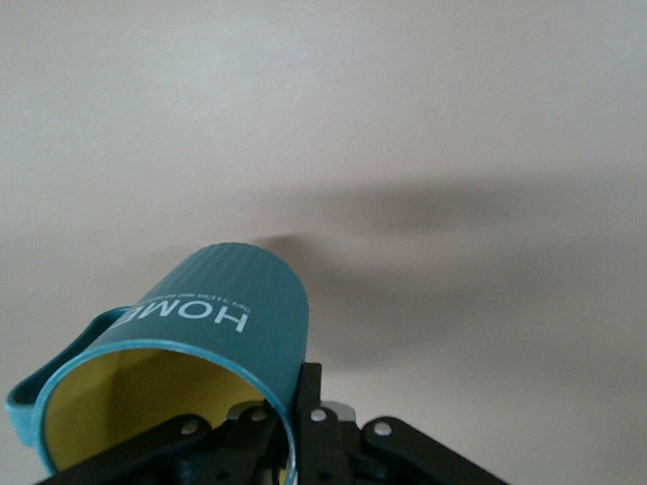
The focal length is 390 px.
How long would a straight line from the spot at pixel x=135, y=185 to the cup @ x=193, y=343 be? Use a full sentence.
Going straight from the spot at pixel x=135, y=185 to the cup @ x=193, y=343 covers 18.5 cm.
Q: distance between the spot at pixel x=607, y=417 and the spot at pixel x=291, y=119? Use a full sentence.
Going straight from the spot at pixel x=607, y=417 to the spot at pixel x=291, y=119 covers 30.9 cm.
What's the z-distance of the spot at pixel x=607, y=417 from the camera? Use a full sentence.
The camera's distance to the spot at pixel x=607, y=417 comes out to 28.5 cm.
